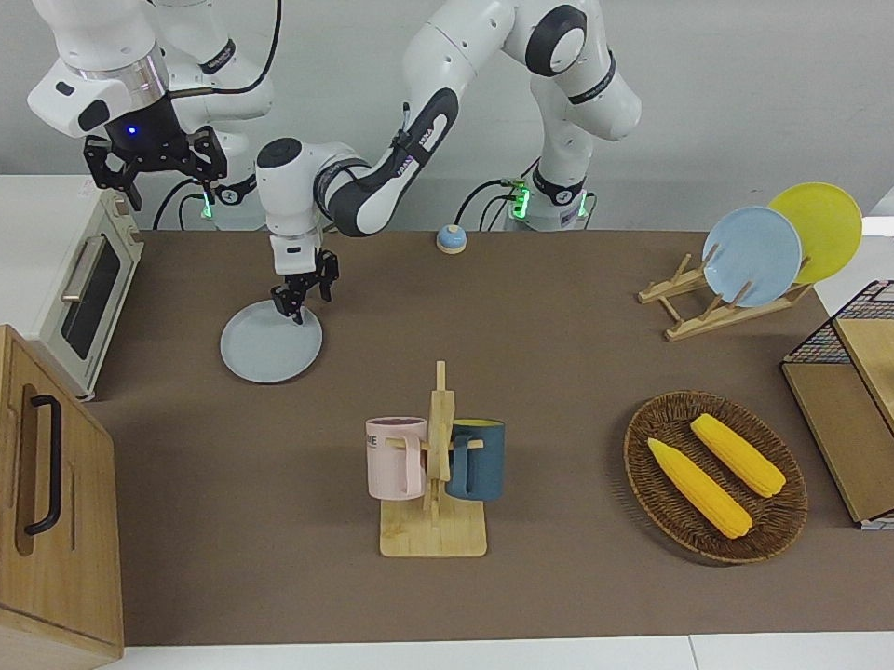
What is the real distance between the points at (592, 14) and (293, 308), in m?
0.709
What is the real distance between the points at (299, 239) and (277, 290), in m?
0.125
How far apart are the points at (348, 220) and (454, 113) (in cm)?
22.3
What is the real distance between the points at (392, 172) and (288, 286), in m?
0.299
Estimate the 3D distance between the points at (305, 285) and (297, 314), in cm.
6.8
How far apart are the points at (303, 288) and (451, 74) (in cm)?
43.2
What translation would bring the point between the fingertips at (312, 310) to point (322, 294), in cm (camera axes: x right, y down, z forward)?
1.9, -3.1, 0.8
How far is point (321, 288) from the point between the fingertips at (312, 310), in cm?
4.7
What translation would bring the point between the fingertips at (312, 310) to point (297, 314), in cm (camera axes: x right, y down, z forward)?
-2.0, 0.9, -4.7
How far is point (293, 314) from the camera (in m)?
1.057
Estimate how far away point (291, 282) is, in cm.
100.4
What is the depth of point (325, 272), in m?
1.097
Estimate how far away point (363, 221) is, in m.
0.843
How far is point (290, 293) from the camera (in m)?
1.045
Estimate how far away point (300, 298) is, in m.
1.032
